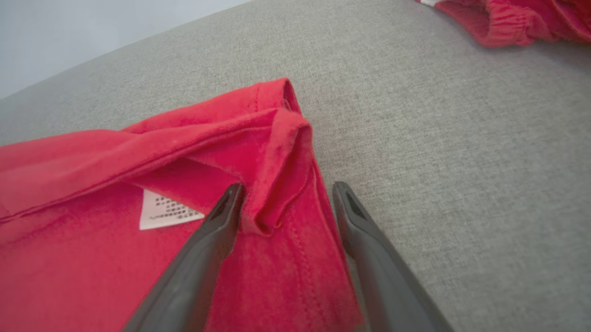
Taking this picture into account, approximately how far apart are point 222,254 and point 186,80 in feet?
0.529

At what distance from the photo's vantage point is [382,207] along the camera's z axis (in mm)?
95

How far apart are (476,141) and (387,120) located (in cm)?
4.1

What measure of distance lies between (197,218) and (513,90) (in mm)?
173

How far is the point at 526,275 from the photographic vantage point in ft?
0.240

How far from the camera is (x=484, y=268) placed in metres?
0.077

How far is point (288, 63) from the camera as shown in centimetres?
16.7

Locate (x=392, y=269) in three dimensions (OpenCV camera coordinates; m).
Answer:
(0.029, 0.025, 0.065)

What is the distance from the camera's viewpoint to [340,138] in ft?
0.389

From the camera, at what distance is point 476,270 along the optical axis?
7.7cm

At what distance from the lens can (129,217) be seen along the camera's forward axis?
120 millimetres

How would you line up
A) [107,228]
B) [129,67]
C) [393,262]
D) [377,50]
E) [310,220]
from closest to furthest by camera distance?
[393,262] → [310,220] → [107,228] → [377,50] → [129,67]

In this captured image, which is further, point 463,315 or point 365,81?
point 365,81

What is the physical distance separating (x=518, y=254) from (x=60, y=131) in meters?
0.308

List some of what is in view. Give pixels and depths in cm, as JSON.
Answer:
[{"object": "white label", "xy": [166, 209], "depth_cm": 11.6}]

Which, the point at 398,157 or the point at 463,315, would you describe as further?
the point at 398,157

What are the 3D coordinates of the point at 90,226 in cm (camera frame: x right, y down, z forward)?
(-11.4, 2.4, 12.2)

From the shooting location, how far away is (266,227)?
9.9 centimetres
